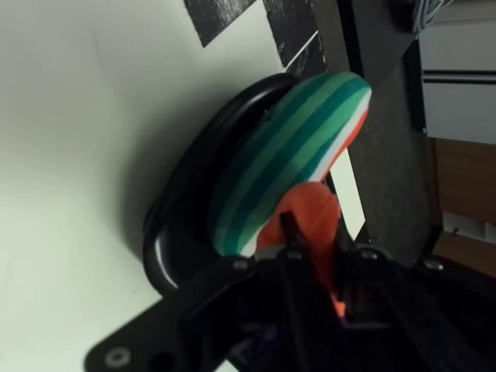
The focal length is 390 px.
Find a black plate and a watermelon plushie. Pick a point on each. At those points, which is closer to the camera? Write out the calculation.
Black plate: at (187, 243), depth ≈ 22.0 cm
Watermelon plushie: at (281, 152), depth ≈ 19.2 cm
Compare the depths: 19.2 < 22.0
Answer: watermelon plushie
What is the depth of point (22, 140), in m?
0.157
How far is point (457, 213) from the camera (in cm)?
365.3
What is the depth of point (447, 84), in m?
2.525
